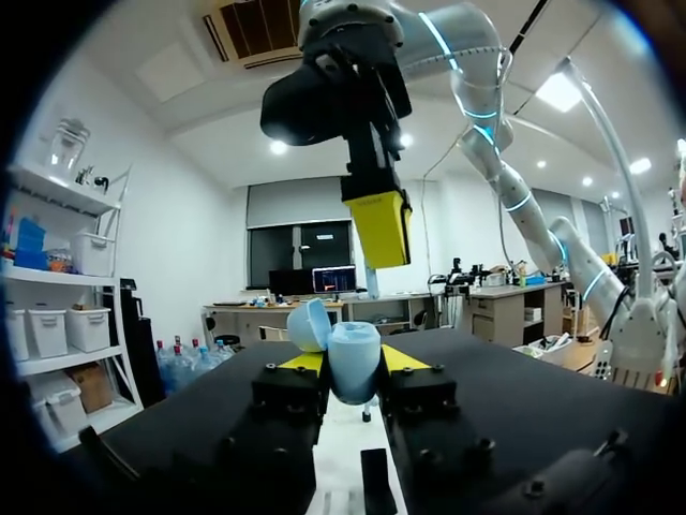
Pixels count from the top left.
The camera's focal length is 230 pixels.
1. When you look at this photo, can you tell me which of the two, the spot at pixel (446, 261) or the earbud case at (348, 365), is positioned farther away from the camera that took it?
spot at pixel (446, 261)
2. Tell me: the spot at pixel (396, 369) or the spot at pixel (397, 276), which is nearer the camera?
spot at pixel (396, 369)
3. Compared to the spot at pixel (342, 408), how much farther from the lens is the spot at pixel (426, 189)? [feet] No need to be exact. Leave out the unit.
10
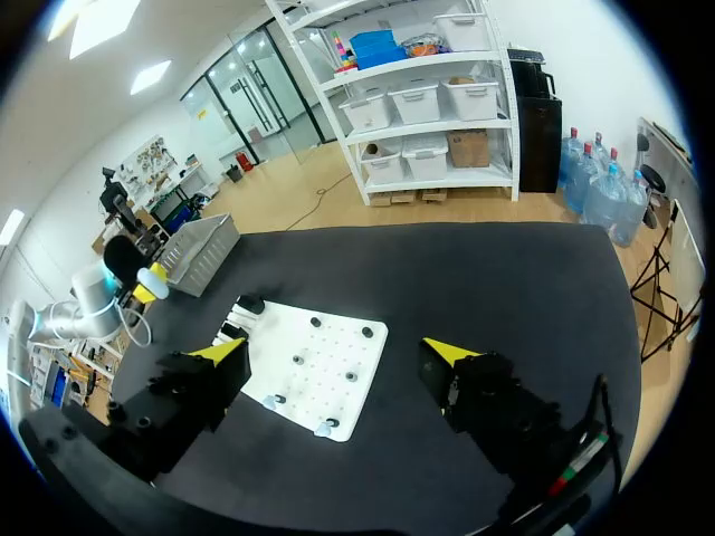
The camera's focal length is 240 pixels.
4. When you look at this photo, can you tell me which of the two, the grey box at (202, 251) or the spot at pixel (470, 188), is positioned farther away from the camera that took it?
spot at pixel (470, 188)
5. Tell me: the spot at pixel (236, 336) or the spot at pixel (375, 363), which is nearer the camera?
spot at pixel (375, 363)
6. Compared to the spot at pixel (493, 319), how much farther from the lens is the spot at pixel (447, 210)? [feet] No need to be exact. Leave out the unit.
4
